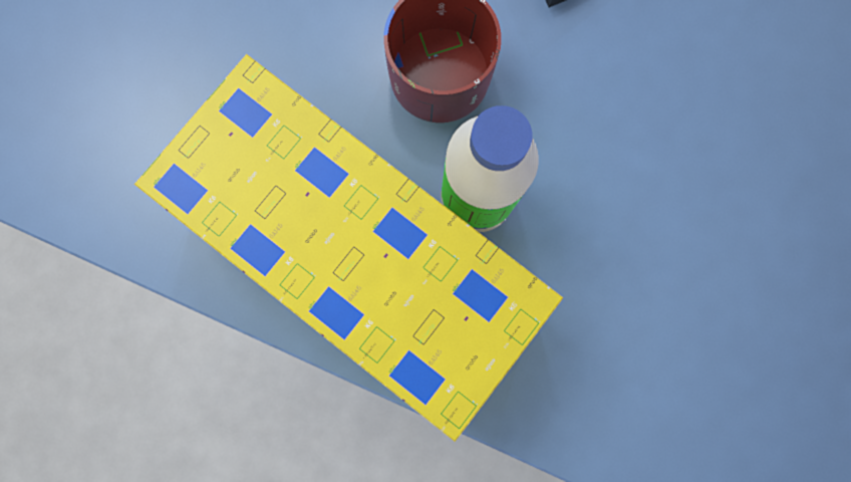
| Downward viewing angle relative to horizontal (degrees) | 82 degrees |
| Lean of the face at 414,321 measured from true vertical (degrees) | 90 degrees |
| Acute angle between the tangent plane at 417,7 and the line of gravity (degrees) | 1 degree |
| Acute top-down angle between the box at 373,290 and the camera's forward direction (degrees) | 55 degrees |
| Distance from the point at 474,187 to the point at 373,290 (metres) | 0.08m |
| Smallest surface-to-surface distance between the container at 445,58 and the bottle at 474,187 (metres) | 0.03m |
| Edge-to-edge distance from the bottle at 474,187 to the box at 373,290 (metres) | 0.01m |
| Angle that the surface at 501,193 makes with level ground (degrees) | 67 degrees |
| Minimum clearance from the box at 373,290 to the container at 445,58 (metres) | 0.05m |
